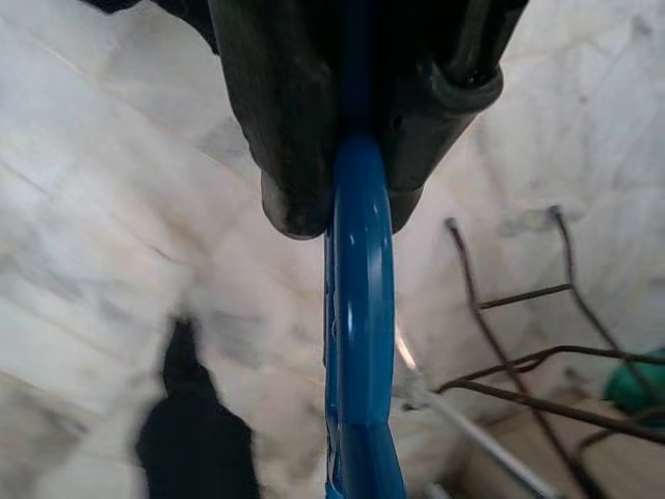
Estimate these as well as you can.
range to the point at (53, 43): 607 mm
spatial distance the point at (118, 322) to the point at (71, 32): 509 mm
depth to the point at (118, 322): 813 mm
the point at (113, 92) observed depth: 661 mm
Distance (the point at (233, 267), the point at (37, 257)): 343 mm
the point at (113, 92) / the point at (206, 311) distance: 451 mm
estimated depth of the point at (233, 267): 872 mm
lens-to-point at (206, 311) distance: 883 mm
